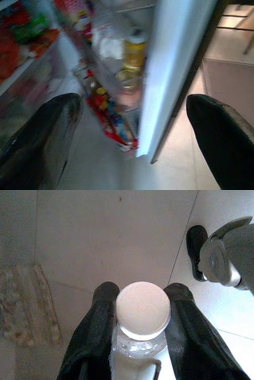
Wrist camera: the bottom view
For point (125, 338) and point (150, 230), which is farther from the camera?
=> point (150, 230)
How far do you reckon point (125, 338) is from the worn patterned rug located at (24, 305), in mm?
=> about 811 mm
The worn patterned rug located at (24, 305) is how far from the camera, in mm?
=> about 738 mm
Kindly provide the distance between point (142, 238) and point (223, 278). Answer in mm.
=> about 381 mm
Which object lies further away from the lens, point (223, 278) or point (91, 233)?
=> point (91, 233)
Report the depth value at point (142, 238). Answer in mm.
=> about 588 mm
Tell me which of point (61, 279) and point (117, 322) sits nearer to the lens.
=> point (117, 322)
